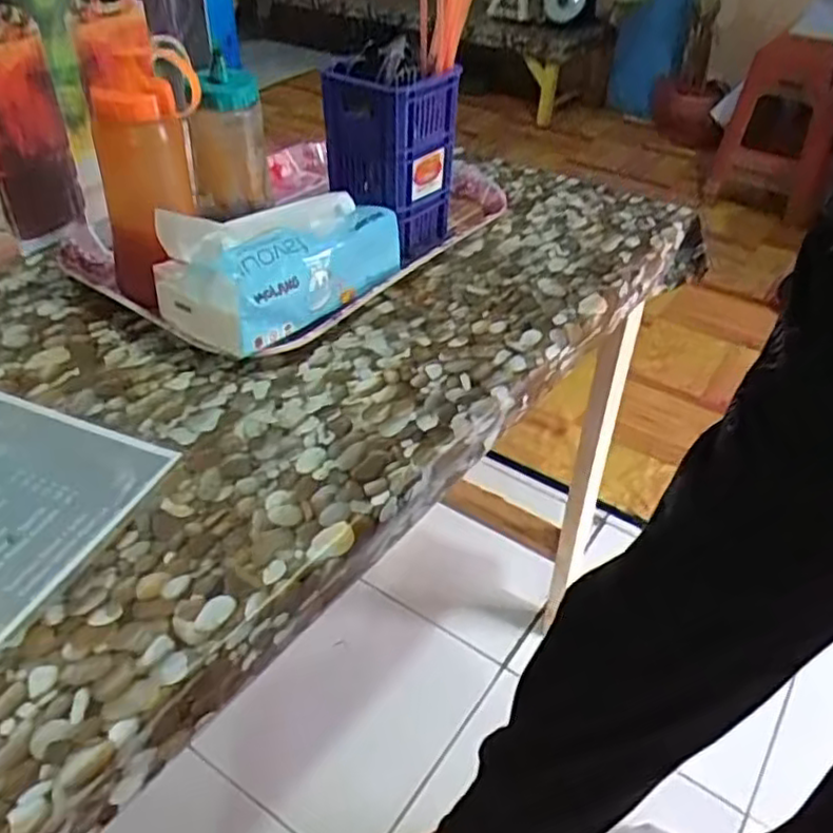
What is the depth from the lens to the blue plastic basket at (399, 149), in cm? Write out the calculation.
Edge pixels: (418, 58), (402, 260)
Actual size across the line of sight ≈ 19.1 cm
Size in the image = √((418 - 402)² + (260 - 58)²) = 203 px
Focal length ≈ 750 px
Distance = focal length × actual size / size in the image = 750 × 19.1 / 203 = 70.6 cm
